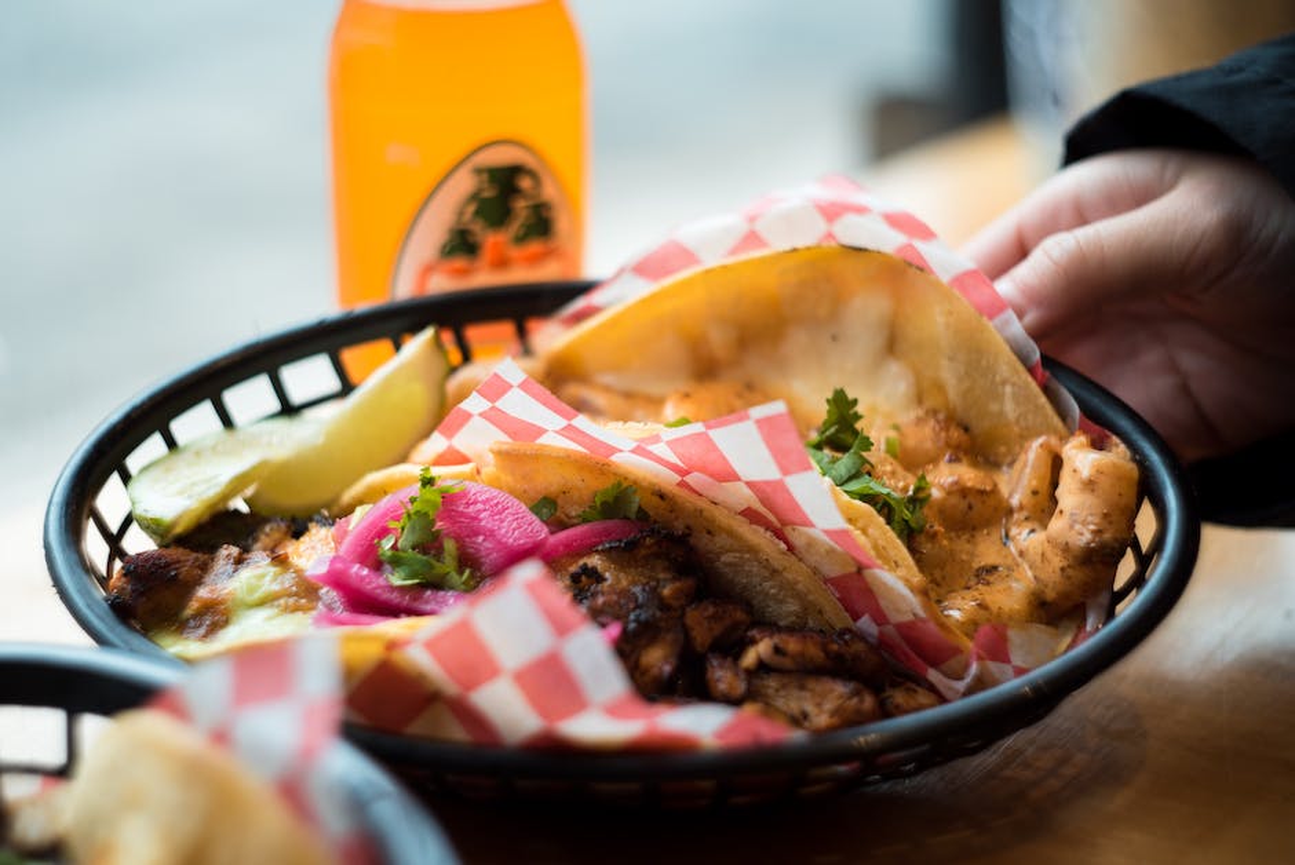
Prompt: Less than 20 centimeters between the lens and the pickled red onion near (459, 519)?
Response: no

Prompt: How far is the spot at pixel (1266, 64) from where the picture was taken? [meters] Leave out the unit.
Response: 0.609

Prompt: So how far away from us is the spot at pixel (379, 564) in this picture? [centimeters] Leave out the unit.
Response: 48.7

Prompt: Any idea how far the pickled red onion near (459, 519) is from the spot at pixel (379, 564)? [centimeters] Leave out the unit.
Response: 2.0

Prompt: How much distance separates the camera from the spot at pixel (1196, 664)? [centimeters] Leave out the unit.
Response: 54.9

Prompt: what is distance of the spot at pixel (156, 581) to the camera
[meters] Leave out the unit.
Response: 0.496

